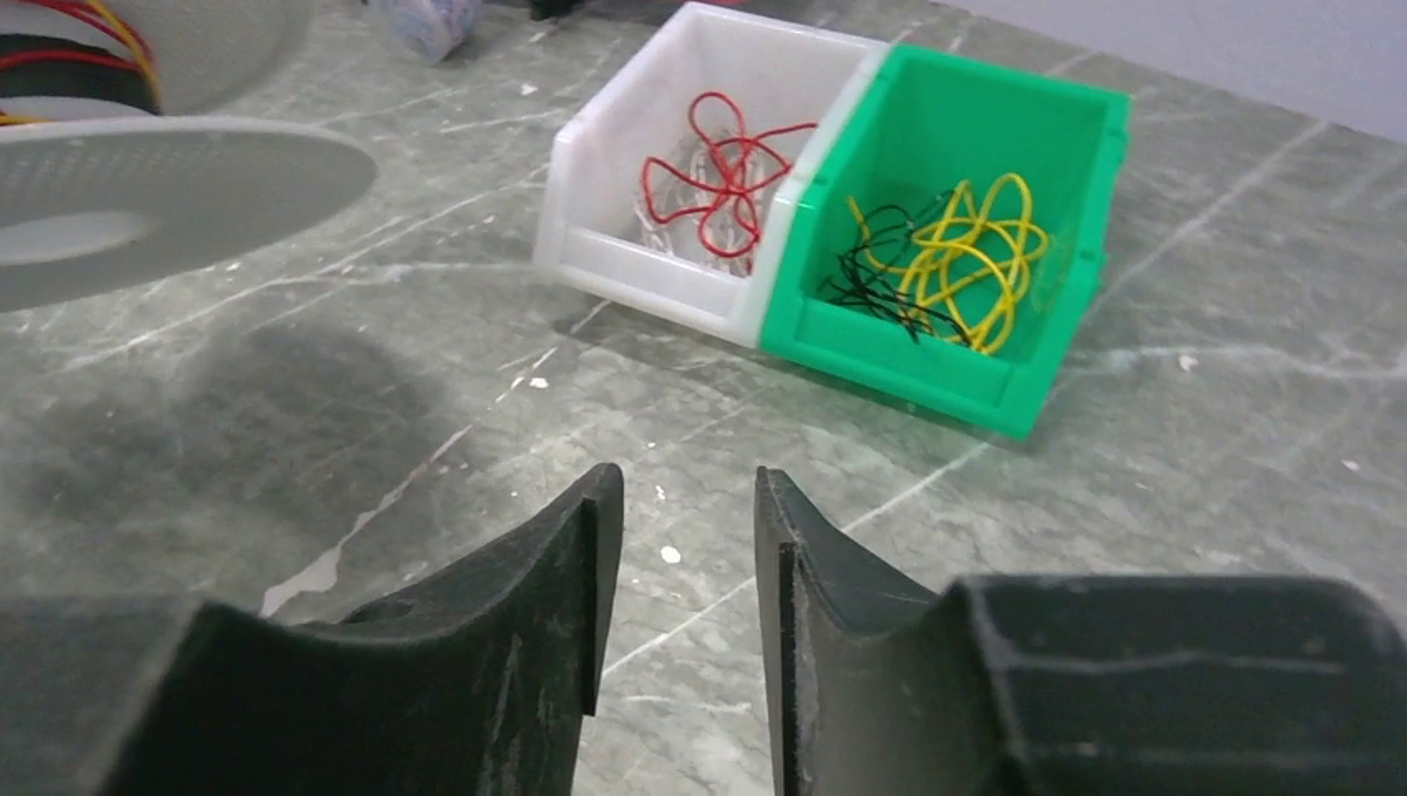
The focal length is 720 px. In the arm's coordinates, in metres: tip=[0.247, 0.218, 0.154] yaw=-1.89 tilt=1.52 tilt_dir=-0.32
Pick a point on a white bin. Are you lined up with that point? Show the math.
White bin: pixel (793, 70)
Where the gripper would land if lowered vertically: (710, 684)
Error right in the picture ≈ 0.047 m
Error up in the picture ≈ 0.313 m
Picture right, in the arm's axes = (cos(yaw), sin(yaw)) = (cos(-1.89), sin(-1.89)) = (-0.314, -0.949)
Picture up, in the arm's axes = (-sin(yaw), cos(yaw)) = (0.949, -0.314)
Move = error right · picture right + error up · picture up = 0.047 · (-0.314, -0.949) + 0.313 · (0.949, -0.314) = (0.282, -0.143) m
Target = tip + move = (0.247, 0.218) + (0.282, -0.143) = (0.529, 0.075) m
Distance to move = √(0.282² + (-0.143)²) = 0.316 m
Lined up (within 0.02 m)? 0.316 ≥ 0.02, so no
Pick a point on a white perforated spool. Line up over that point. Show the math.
White perforated spool: pixel (138, 198)
Where the gripper would land if lowered vertically: (710, 684)
Error right in the picture ≈ -0.158 m
Error up in the picture ≈ 0.090 m
Picture right, in the arm's axes = (cos(yaw), sin(yaw)) = (cos(-1.89), sin(-1.89)) = (-0.314, -0.949)
Picture up, in the arm's axes = (-sin(yaw), cos(yaw)) = (0.949, -0.314)
Move = error right · picture right + error up · picture up = -0.158 · (-0.314, -0.949) + 0.090 · (0.949, -0.314) = (0.135, 0.122) m
Target = tip + move = (0.247, 0.218) + (0.135, 0.122) = (0.382, 0.340) m
Distance to move = √(0.135² + 0.122²) = 0.182 m
Lined up before the move (within 0.02 m)? 0.182 ≥ 0.02, so no
